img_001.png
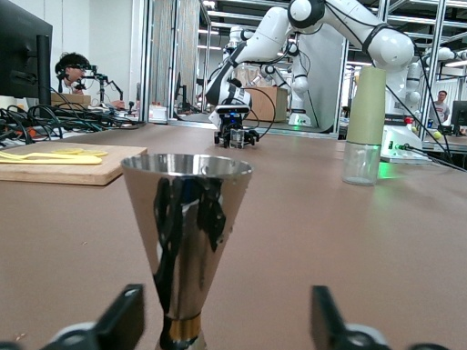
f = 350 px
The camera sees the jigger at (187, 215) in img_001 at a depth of 11.3 cm.
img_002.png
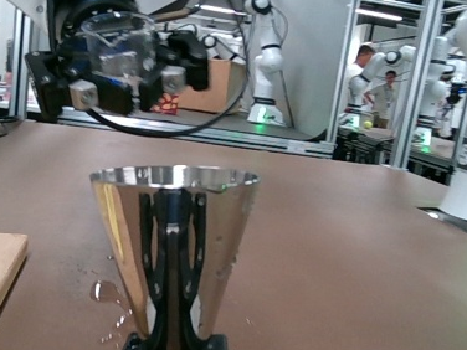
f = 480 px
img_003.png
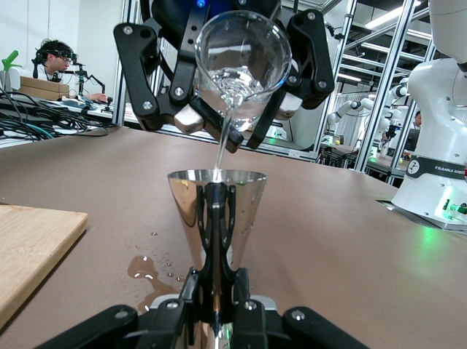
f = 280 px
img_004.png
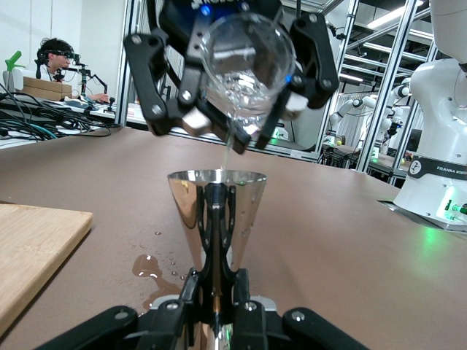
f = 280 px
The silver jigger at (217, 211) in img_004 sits 11.6 cm from the camera.
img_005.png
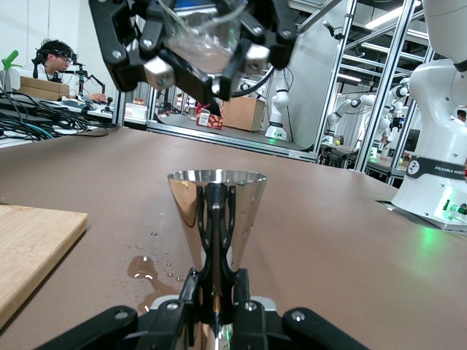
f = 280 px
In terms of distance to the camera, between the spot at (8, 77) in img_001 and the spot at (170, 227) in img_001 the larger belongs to the spot at (8, 77) in img_001.
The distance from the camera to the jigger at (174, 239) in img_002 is 11.8 cm.
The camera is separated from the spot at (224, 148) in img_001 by 111.5 cm.
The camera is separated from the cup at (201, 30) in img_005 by 21.6 cm.
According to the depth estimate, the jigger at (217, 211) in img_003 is 11.5 cm from the camera.
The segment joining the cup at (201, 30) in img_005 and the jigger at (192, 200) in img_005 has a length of 15.8 cm.
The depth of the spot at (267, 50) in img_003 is 18.3 cm.
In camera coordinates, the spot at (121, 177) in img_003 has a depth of 55.2 cm.
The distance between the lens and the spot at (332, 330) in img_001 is 11.7 cm.
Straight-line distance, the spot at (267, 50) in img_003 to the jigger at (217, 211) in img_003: 12.1 cm.
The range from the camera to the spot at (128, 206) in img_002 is 11.9 cm.
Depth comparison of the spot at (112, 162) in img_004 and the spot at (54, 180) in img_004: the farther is the spot at (112, 162) in img_004.
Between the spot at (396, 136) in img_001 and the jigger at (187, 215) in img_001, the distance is 113.5 cm.
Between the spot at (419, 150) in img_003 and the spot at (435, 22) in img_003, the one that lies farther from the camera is the spot at (419, 150) in img_003.
